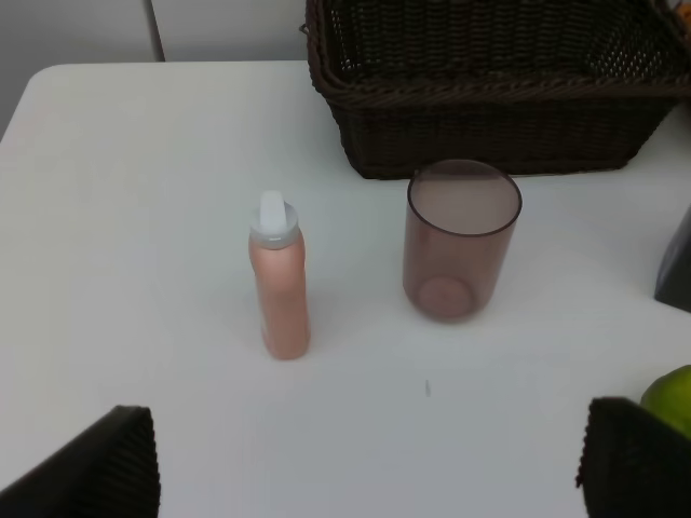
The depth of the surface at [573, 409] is 41.7 centimeters.
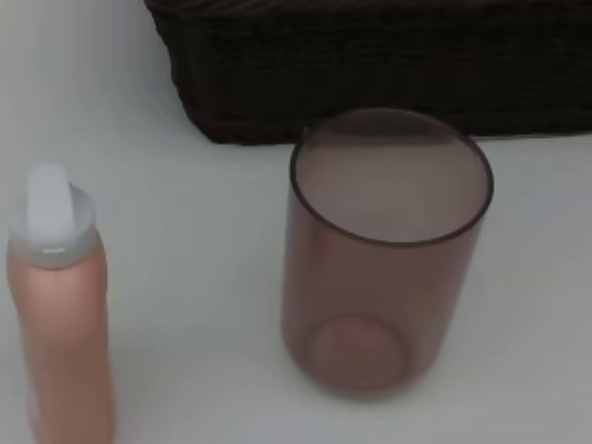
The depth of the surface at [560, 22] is 50.4 centimeters.
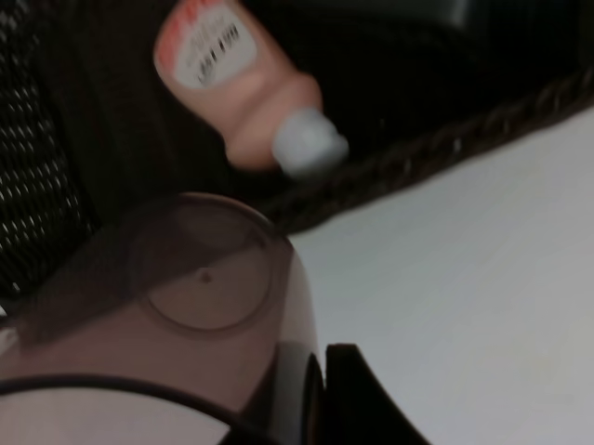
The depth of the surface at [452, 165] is 20.8 centimeters.
